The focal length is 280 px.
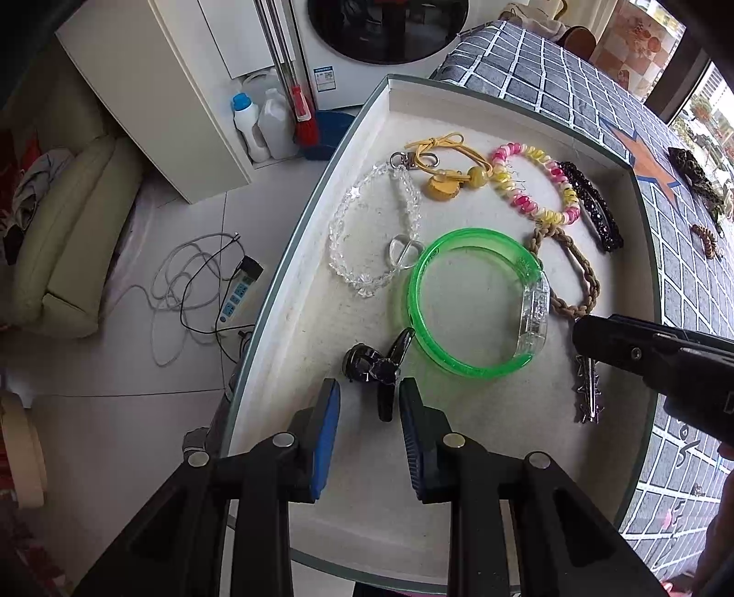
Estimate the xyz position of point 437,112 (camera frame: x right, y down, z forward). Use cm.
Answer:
(5.2, -15.6, 17.5)

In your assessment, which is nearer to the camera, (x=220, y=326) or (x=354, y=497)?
(x=354, y=497)

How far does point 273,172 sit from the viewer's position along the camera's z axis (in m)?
0.877

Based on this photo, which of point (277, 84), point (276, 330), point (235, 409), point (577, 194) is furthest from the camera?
point (277, 84)

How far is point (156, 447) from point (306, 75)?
1375 millimetres

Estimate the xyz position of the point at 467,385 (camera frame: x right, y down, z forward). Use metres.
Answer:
(0.049, 0.036, 0.132)

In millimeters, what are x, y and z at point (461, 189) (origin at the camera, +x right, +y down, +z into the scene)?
(58, -78, 160)

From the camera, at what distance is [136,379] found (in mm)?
713

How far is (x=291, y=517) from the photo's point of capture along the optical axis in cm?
11.7

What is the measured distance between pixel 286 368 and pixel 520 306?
0.130m

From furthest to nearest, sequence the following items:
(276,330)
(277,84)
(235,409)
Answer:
(277,84), (276,330), (235,409)

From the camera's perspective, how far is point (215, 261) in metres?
0.797

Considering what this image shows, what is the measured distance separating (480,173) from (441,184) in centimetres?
2.7

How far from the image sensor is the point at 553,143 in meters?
0.158

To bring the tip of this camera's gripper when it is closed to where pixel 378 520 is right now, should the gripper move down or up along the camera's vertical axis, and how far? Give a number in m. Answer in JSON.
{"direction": "down", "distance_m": 0.072}

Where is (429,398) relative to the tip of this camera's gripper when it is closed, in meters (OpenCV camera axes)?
(0.029, 0.007, 0.001)

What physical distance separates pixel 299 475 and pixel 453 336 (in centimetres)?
10.0

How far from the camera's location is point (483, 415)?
0.421ft

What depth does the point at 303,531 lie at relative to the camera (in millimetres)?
109

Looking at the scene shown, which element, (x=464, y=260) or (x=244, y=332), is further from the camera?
(x=244, y=332)

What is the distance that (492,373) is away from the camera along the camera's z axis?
122mm

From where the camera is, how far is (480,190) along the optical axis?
159mm

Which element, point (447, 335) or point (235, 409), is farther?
point (447, 335)

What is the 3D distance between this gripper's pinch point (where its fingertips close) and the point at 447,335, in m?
0.046

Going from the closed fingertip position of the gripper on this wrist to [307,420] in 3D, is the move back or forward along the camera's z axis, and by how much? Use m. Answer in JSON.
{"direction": "back", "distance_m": 0.042}

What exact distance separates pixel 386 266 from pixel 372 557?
0.153m

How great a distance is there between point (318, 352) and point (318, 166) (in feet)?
3.011
